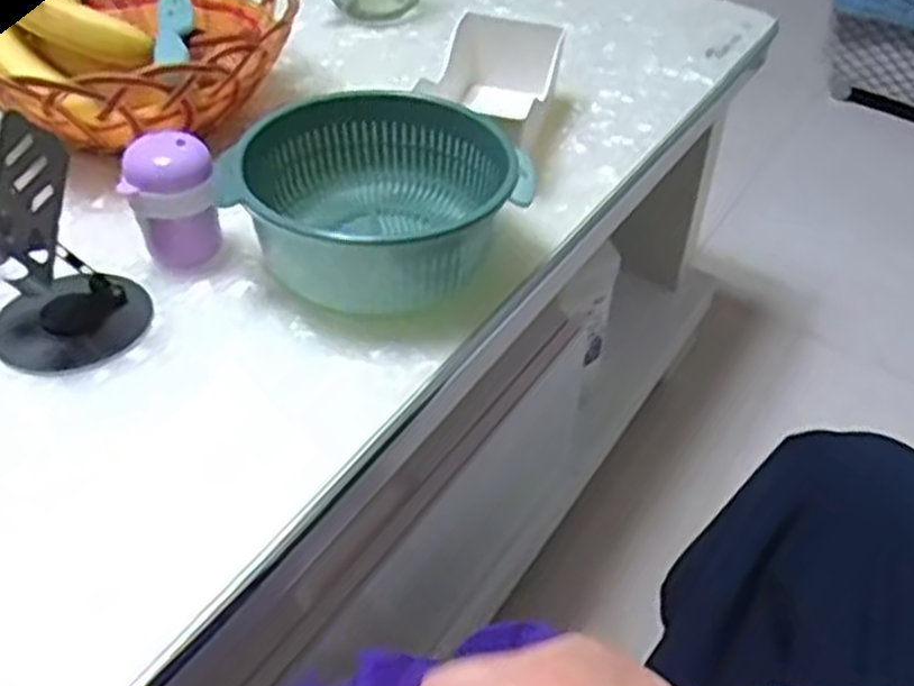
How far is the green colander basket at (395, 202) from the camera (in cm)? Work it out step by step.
Edges: (212, 187), (536, 187)
Actual span ~ 20.2 cm
Span in pixels = 536 - 212 = 324 px
Focal length ~ 890 px
Depth = focal length * actual span / span in pixels = 890 * 20.2 / 324 = 55.5 cm
